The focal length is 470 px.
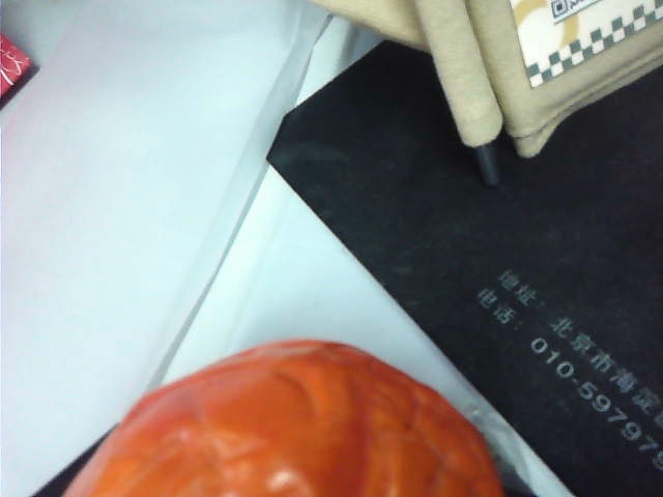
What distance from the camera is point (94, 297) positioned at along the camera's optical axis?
0.158m

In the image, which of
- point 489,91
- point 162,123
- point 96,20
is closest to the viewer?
point 489,91

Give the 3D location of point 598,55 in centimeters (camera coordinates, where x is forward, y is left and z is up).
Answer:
(12.6, -6.9, 5.1)

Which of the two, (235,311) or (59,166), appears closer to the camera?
(235,311)

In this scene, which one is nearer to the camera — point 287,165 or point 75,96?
point 287,165

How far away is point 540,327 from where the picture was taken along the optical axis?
0.397 feet

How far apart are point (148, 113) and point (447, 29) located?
13.0 cm

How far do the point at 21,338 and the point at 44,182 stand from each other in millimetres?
65

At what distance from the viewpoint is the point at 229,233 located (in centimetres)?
15.8

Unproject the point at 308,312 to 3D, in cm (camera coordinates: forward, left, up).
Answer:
(13.9, 0.9, -1.9)

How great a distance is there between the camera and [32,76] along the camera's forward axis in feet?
0.734

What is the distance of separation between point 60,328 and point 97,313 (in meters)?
0.014

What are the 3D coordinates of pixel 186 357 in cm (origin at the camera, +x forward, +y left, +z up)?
(14.1, 4.5, -3.3)

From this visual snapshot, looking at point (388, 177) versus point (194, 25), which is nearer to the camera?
point (388, 177)

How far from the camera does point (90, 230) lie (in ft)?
0.563

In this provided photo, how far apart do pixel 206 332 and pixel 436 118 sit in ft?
0.333

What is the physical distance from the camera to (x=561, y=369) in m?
0.116

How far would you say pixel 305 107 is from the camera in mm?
174

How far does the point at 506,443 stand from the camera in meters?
0.113

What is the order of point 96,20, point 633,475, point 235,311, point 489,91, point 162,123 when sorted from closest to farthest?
point 633,475 < point 489,91 < point 235,311 < point 162,123 < point 96,20

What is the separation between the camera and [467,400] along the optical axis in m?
0.119

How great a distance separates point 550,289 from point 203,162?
0.123 m
